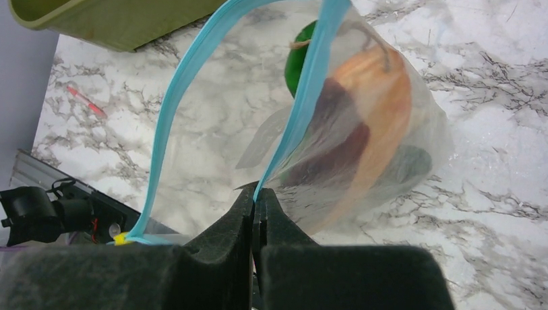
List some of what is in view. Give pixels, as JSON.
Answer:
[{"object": "zipper", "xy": [308, 87]}, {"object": "green vegetable", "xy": [293, 67]}]

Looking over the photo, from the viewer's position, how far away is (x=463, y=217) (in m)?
0.33

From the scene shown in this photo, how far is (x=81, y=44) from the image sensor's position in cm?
61.9

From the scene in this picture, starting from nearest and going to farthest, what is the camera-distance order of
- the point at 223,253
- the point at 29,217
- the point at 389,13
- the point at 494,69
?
1. the point at 223,253
2. the point at 494,69
3. the point at 389,13
4. the point at 29,217

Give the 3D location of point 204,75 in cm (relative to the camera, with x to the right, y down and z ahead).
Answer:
(-11.6, -13.2, 48.6)

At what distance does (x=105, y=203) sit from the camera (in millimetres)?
552

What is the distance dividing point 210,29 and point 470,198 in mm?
331

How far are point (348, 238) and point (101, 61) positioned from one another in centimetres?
57.9

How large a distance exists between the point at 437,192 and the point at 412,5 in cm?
23.4

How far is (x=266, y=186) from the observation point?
0.15 meters

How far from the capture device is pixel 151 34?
19.16 inches

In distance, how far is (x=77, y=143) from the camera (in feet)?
1.98

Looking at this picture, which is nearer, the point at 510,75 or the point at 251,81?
the point at 510,75

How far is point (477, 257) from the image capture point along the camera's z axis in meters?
0.32

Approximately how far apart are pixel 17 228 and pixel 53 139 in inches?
10.70

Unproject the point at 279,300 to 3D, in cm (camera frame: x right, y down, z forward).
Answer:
(0.1, 1.5, 3.0)

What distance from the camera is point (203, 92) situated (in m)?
0.48

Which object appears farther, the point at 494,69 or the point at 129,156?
the point at 129,156
